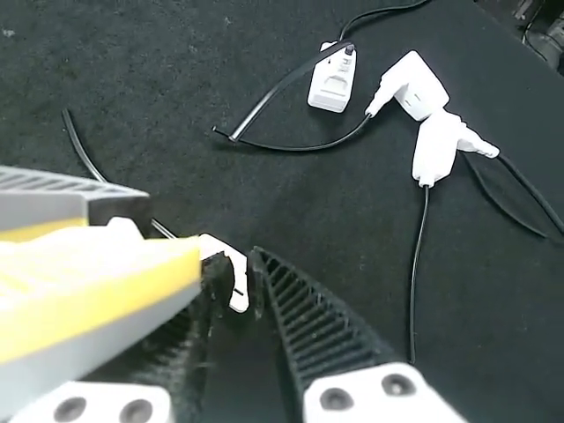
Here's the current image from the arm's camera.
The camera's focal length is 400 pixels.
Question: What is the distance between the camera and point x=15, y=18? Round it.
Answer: Close to 29 centimetres.

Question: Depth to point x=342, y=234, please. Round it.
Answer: Around 28 centimetres.

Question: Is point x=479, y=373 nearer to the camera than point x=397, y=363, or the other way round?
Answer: Point x=397, y=363, by the look of it.

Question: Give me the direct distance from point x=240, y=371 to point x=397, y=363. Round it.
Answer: 18 centimetres

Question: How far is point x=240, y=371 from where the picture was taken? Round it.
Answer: About 24 centimetres.

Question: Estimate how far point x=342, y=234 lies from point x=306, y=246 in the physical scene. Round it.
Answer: Roughly 3 centimetres in a straight line.

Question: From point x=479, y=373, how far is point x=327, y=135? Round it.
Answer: approx 20 centimetres

